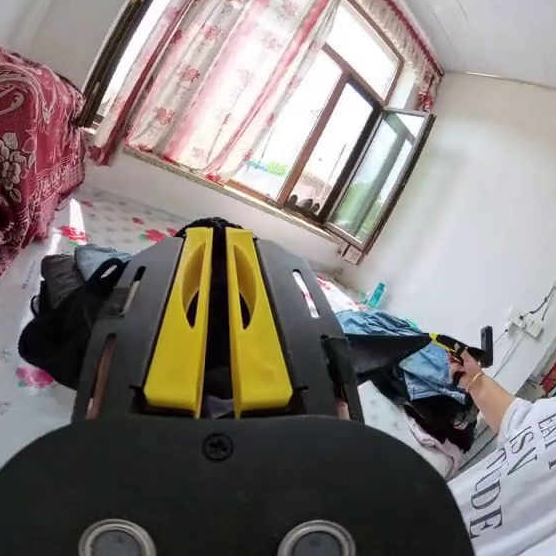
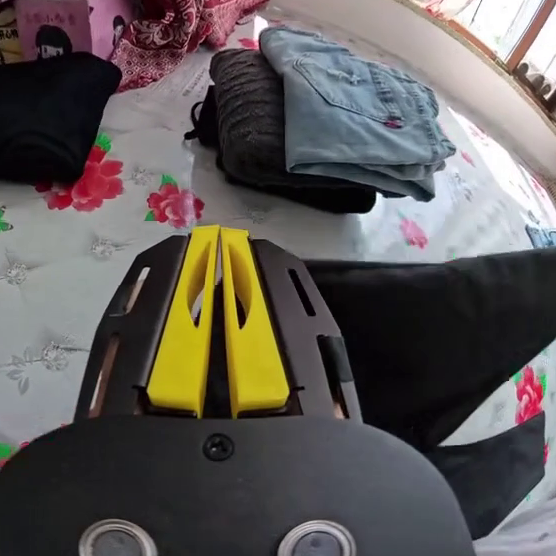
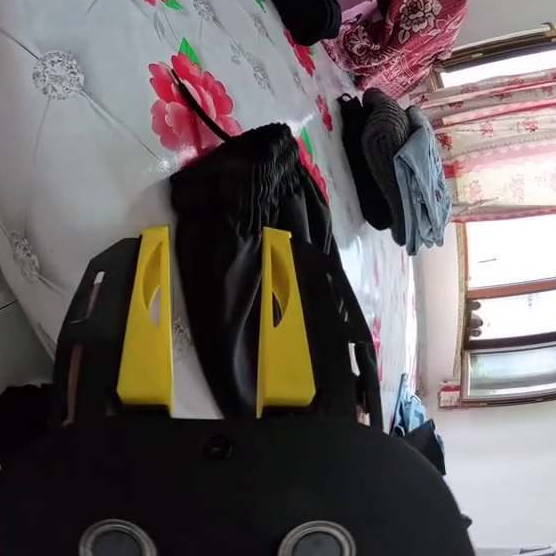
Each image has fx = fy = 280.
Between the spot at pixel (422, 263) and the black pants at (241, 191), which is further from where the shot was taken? The spot at pixel (422, 263) is farther.
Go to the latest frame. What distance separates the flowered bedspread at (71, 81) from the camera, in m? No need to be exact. The depth is 0.1 metres.
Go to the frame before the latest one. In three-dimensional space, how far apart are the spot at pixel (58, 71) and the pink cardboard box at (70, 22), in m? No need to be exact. Roughly 0.1 metres.
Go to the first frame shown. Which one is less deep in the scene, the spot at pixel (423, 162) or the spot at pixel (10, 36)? The spot at pixel (10, 36) is the nearer one.
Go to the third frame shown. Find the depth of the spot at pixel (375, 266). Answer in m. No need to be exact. I'd say 0.8 metres.
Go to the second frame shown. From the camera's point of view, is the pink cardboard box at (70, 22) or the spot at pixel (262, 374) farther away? That's the pink cardboard box at (70, 22).
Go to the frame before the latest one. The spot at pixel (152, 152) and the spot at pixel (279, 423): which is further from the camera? The spot at pixel (152, 152) is deeper.
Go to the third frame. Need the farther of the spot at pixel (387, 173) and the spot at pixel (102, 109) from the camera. Farther: the spot at pixel (387, 173)
